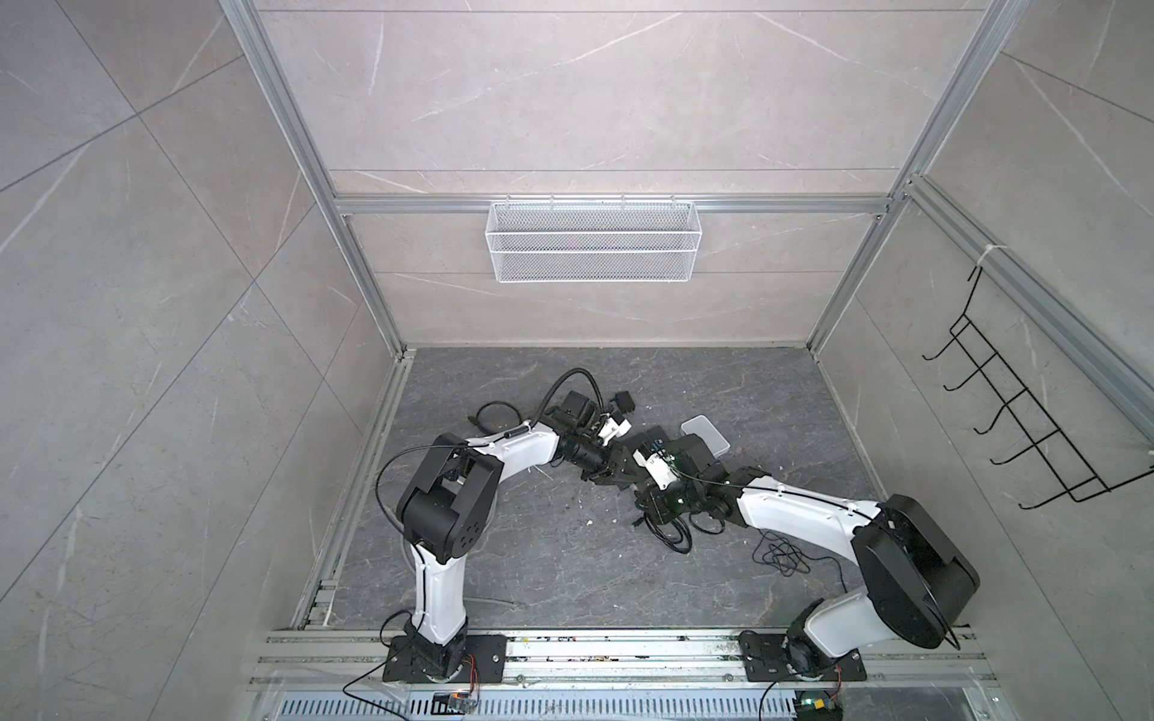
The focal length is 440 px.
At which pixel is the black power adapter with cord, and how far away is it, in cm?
(625, 402), 109.8 cm
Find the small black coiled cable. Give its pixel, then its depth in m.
(475, 419), 1.062 m
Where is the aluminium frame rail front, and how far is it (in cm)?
(286, 658), 76.4 cm
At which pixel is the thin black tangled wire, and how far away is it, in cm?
(774, 548), 86.9 cm
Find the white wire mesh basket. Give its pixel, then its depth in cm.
(659, 246), 90.9 cm
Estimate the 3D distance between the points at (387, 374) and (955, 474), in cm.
133.8
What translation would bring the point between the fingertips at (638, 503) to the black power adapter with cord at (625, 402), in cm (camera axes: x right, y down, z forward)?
-0.8, -19.4, 21.5
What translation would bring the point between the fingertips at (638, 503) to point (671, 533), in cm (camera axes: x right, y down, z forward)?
6.7, 6.4, 0.9
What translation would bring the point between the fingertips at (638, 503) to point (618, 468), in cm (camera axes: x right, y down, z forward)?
-4.6, -8.3, -6.4
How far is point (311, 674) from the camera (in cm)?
73.5
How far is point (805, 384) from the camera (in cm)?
115.5
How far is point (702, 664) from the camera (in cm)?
75.1
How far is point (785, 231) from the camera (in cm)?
101.0
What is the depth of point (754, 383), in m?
1.15
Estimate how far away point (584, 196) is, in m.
0.93
